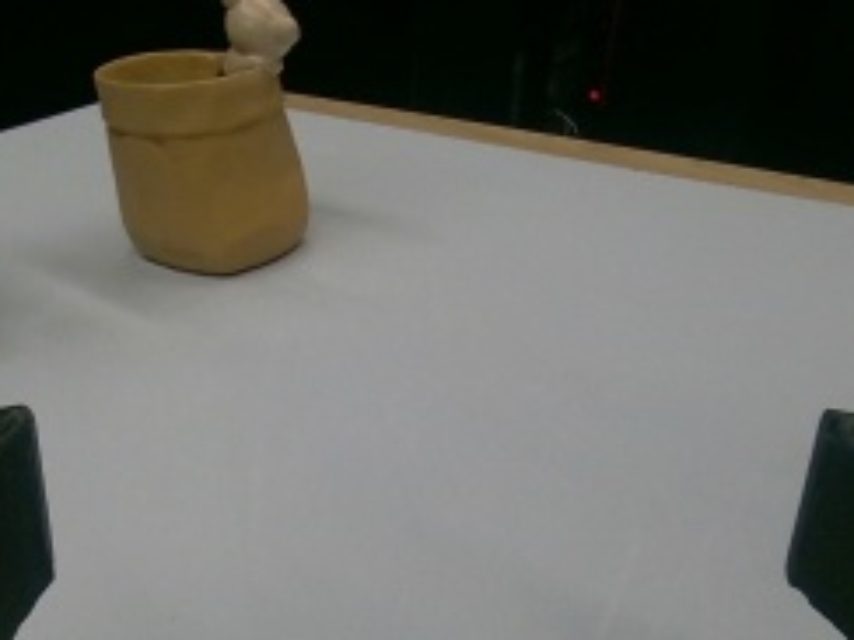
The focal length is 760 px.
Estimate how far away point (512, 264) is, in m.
0.321
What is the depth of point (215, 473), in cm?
22.0
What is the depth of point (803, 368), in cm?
24.6
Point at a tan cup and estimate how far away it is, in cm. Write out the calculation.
Location: (204, 159)
Opposite edges: (118, 178), (293, 143)
Size in pixels = sqrt((293 - 118)^2 + (178 - 143)^2) = 178 px
Real size ≈ 7.5 cm
Depth = focal length * real size / size in pixels = 760 * 7.5 / 178 = 32.0 cm
